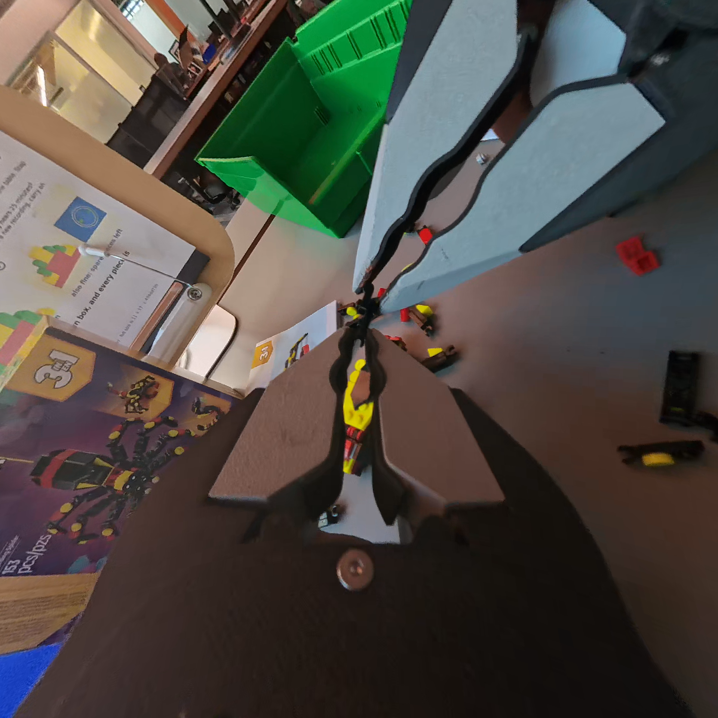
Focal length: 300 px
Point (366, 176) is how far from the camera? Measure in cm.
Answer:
26.7
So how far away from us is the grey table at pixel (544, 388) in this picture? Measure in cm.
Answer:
14.0
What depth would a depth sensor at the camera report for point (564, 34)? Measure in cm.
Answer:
8.8
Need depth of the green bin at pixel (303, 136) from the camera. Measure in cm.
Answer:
47.1
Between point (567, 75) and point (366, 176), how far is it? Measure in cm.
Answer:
19.9
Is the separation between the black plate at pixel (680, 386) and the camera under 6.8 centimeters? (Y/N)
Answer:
N.
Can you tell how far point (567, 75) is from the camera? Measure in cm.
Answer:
9.2
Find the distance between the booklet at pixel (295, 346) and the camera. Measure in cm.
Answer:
26.5
